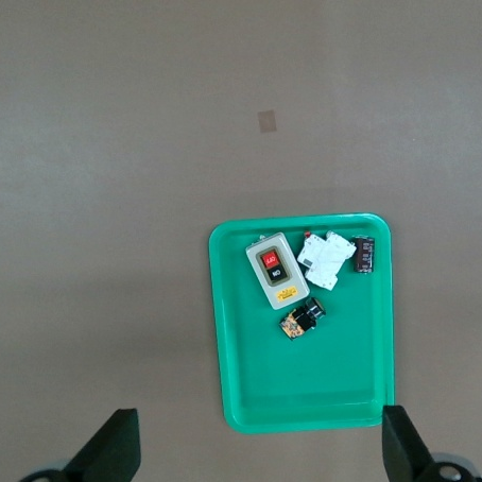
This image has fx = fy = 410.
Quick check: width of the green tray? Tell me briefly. Close to 26.3 centimeters.
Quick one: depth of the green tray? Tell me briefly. Around 65.4 centimeters.
